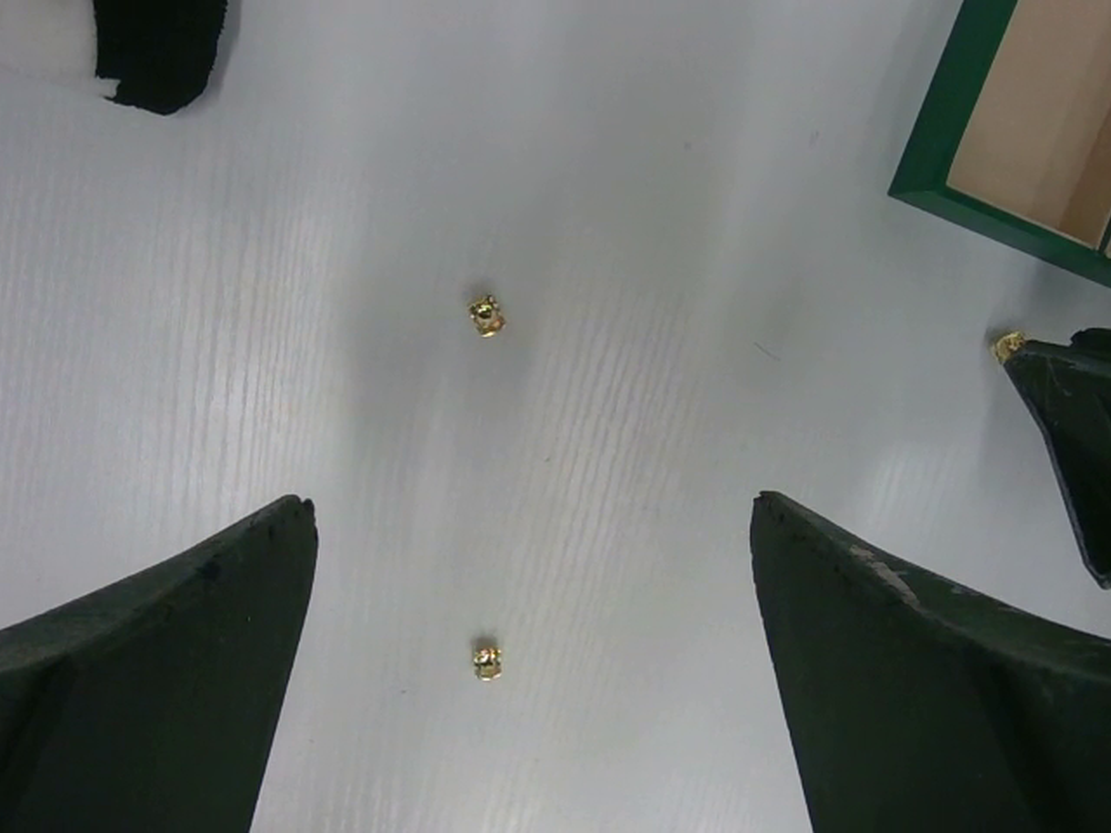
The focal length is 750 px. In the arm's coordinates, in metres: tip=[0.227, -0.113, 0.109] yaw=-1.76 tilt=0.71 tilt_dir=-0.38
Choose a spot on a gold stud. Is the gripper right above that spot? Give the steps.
Gold stud: at (483, 308)
Going straight down, the gripper lands at: (482, 417)
Error right in the image ≈ 0.001 m
Error up in the image ≈ 0.036 m
Image right, in the arm's axes = (cos(yaw), sin(yaw)) = (cos(-1.76), sin(-1.76)) = (-0.188, -0.982)
Image up, in the arm's axes = (-sin(yaw), cos(yaw)) = (0.982, -0.188)
Move = error right * image right + error up * image up = 0.001 * (-0.188, -0.982) + 0.036 * (0.982, -0.188) = (0.035, -0.008) m
Goal = tip + move = (0.227, -0.113) + (0.035, -0.008) = (0.262, -0.121) m
Distance to move = sqrt(0.035^2 + (-0.008)^2) = 0.036 m
Lined up (within 0.02 m)? 0.036 >= 0.02, so no
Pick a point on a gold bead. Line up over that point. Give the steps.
Gold bead: at (488, 655)
Going straight down, the gripper lands at: (482, 417)
Error right in the image ≈ 0.001 m
Error up in the image ≈ -0.086 m
Image right, in the arm's axes = (cos(yaw), sin(yaw)) = (cos(-1.76), sin(-1.76)) = (-0.188, -0.982)
Image up, in the arm's axes = (-sin(yaw), cos(yaw)) = (0.982, -0.188)
Move = error right * image right + error up * image up = 0.001 * (-0.188, -0.982) + (-0.086) * (0.982, -0.188) = (-0.085, 0.015) m
Goal = tip + move = (0.227, -0.113) + (-0.085, 0.015) = (0.142, -0.098) m
Distance to move = sqrt((-0.085)^2 + 0.015^2) = 0.086 m
Lined up before the move (within 0.02 m)? 0.086 >= 0.02, so no
